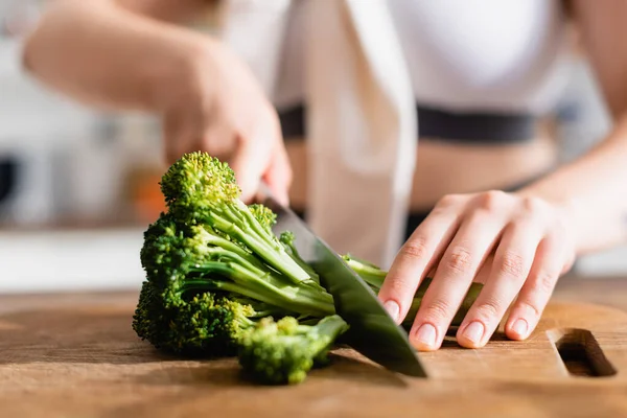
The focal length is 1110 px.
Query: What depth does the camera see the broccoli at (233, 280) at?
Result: It's roughly 774 mm from the lens.
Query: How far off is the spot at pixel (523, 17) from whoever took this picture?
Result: 1035 mm, roughly.
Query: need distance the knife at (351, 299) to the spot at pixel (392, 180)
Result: Around 307 mm, point to point.
